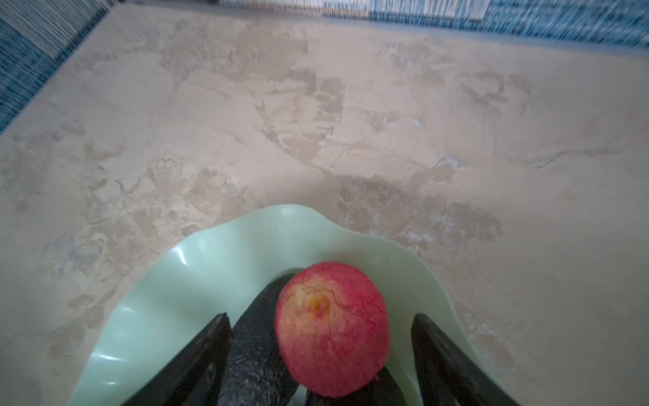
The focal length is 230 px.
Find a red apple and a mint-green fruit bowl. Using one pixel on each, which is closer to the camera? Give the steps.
Red apple: pixel (332, 329), depth ≈ 9.9 cm
Mint-green fruit bowl: pixel (208, 278), depth ≈ 16.0 cm
Comparison: 9.9 < 16.0
Closer to the camera: red apple
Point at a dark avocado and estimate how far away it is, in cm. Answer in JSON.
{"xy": [258, 381], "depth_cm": 12.6}
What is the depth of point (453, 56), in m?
0.241
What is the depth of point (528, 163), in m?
0.190
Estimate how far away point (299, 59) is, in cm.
28.1
